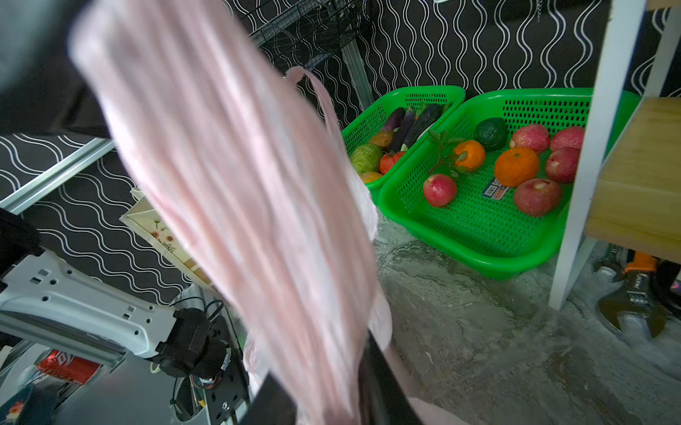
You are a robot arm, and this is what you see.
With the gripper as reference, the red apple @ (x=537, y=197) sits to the right.
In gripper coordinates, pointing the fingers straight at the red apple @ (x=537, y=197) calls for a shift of 326 millimeters right and 65 millimeters down.
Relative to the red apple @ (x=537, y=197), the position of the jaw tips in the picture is lower.
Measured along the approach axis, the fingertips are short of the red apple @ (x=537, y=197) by 267 millimeters.
